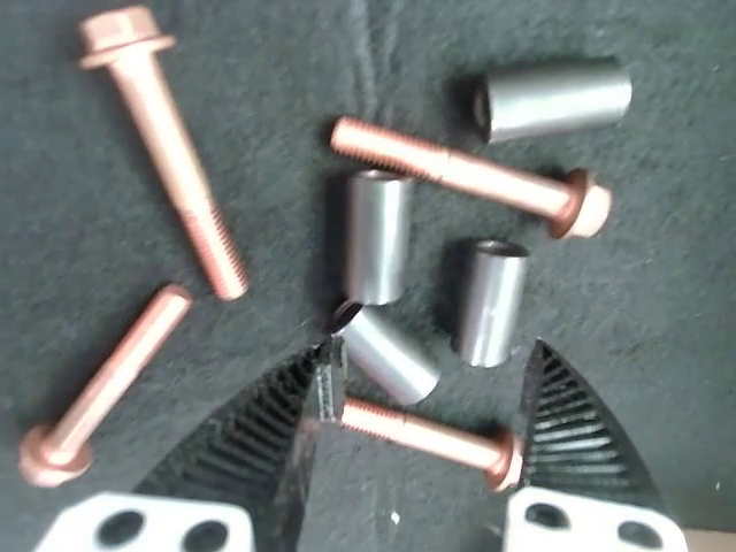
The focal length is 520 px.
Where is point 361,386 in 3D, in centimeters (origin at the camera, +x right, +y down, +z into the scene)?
(-0.1, 4.4, 19.4)

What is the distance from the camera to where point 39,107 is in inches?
5.70

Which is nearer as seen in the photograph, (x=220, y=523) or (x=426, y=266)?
(x=220, y=523)

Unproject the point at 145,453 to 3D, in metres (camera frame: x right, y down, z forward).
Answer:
(-0.078, 0.066, 0.188)

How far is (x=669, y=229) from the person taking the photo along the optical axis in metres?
0.192

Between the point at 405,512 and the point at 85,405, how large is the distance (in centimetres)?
13.1

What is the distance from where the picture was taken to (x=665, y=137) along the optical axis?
0.179 meters

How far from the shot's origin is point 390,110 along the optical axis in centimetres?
16.1

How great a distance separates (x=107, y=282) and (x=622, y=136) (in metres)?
0.175

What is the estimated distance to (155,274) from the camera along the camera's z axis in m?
0.166

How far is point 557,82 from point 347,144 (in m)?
0.063

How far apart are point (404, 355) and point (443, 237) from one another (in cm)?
4.3

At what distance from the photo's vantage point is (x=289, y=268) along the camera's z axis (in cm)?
17.3

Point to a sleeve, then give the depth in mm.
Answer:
(391,351), 176 mm

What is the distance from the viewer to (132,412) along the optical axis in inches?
7.15

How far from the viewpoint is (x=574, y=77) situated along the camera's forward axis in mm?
152

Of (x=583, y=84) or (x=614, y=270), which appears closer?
(x=583, y=84)

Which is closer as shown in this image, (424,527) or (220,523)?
(220,523)
